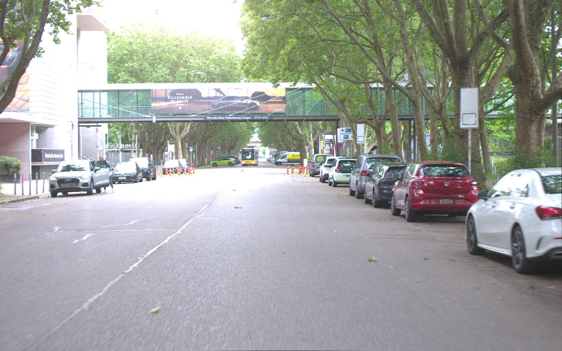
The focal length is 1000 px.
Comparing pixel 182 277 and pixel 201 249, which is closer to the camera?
pixel 182 277

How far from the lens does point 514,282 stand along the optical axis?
42.0 feet

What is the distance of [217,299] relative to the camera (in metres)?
11.0

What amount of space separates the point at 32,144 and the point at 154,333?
68371 millimetres

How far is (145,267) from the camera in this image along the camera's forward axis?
1398cm

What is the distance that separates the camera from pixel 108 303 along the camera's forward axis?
10.5 m

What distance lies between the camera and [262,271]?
13.7 metres

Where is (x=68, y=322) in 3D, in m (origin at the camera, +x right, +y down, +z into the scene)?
(-1.96, 1.39, 9.33)

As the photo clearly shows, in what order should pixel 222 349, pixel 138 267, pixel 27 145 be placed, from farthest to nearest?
pixel 27 145, pixel 138 267, pixel 222 349

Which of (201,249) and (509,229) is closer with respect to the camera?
(509,229)

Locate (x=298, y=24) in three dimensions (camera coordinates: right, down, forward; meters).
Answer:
(1.10, -8.38, 57.18)

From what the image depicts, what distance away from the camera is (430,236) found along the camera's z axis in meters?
20.4

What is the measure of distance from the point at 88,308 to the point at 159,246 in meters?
7.13

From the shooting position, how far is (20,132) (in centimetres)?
7461

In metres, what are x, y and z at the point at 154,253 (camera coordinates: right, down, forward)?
(-2.00, 1.29, 16.07)

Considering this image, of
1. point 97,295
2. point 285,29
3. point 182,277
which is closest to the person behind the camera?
point 97,295

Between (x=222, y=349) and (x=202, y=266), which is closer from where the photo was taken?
(x=222, y=349)

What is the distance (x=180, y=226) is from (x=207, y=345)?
14.1m

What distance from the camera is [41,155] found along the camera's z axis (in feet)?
245

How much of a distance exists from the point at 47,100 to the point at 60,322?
68.4 metres

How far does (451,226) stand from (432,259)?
800cm

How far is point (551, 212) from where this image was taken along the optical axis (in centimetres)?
1292

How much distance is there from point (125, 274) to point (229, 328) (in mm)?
4478
